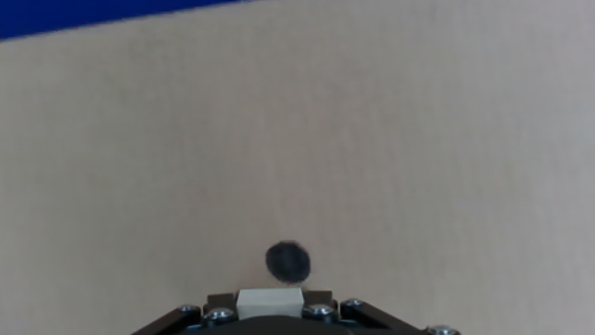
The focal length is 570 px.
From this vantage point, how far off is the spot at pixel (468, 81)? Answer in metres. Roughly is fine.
The camera is 0.29 metres from the spot at pixel (468, 81).

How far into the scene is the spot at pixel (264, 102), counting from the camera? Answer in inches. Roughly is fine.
11 inches or so.

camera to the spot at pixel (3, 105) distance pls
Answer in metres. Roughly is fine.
Around 0.28 metres.

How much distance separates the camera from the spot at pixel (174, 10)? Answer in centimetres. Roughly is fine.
The camera is 29 centimetres from the spot at pixel (174, 10).

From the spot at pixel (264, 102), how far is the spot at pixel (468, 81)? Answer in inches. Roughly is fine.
Best guess: 4 inches.

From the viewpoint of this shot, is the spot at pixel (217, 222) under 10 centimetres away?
No.

